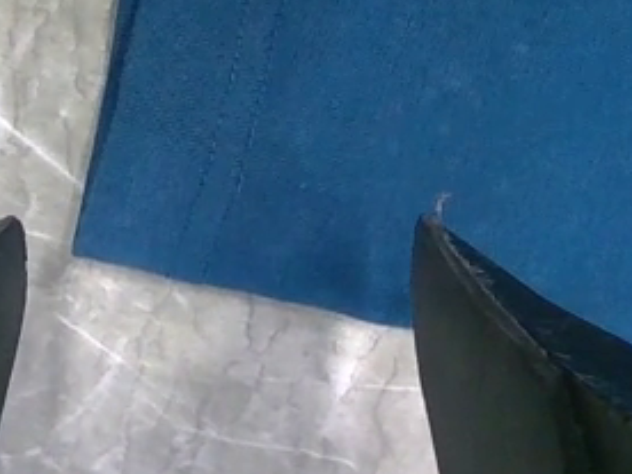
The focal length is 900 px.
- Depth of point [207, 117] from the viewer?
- 17cm
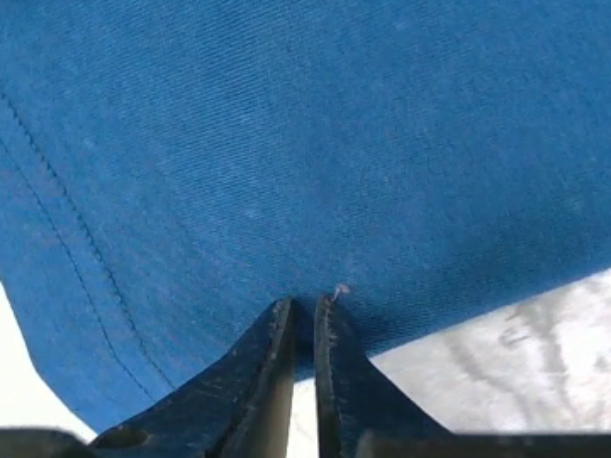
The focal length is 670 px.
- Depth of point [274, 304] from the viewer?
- 14cm
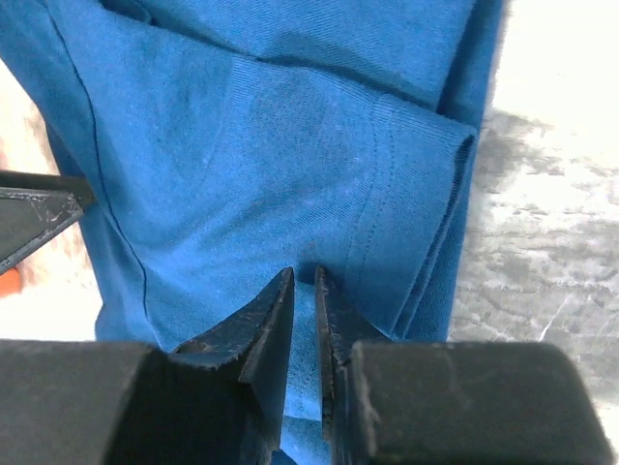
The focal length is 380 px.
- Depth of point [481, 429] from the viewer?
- 3cm
